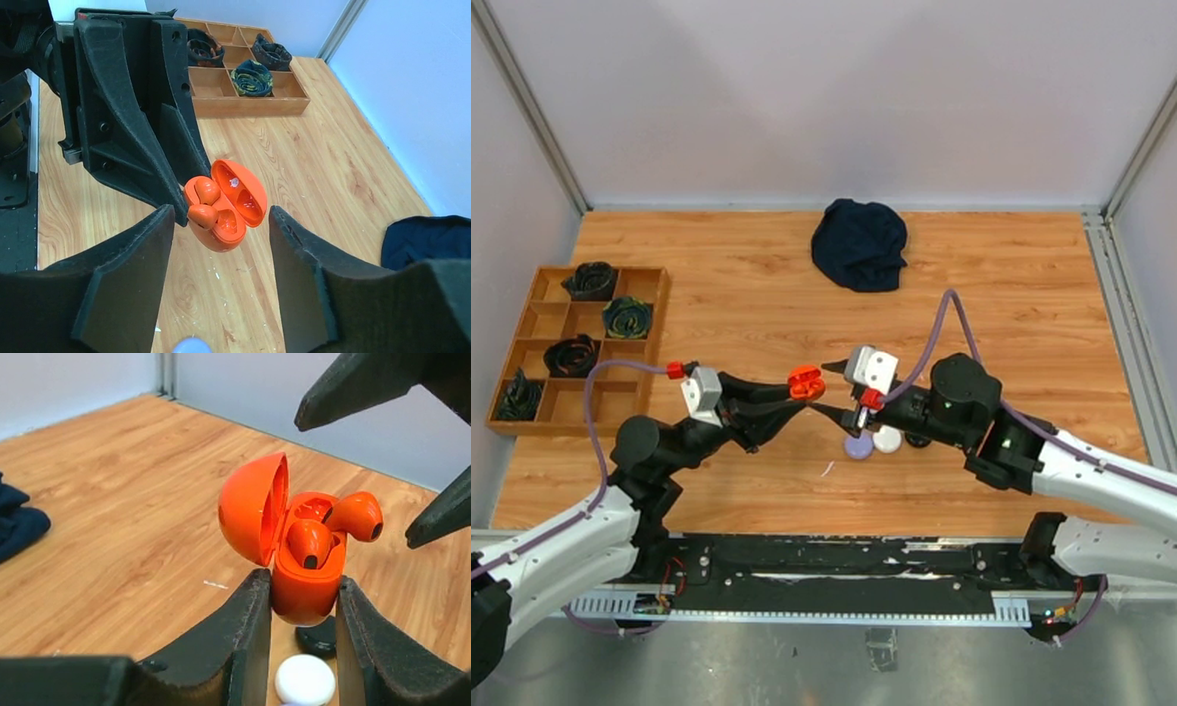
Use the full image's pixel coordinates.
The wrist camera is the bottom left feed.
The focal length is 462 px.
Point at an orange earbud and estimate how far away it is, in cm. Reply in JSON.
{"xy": [355, 513], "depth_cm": 13.3}
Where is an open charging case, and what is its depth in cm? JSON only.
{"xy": [300, 576], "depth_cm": 12.5}
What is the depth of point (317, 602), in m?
0.128
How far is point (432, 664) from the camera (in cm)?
7.8
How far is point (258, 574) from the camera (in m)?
0.139
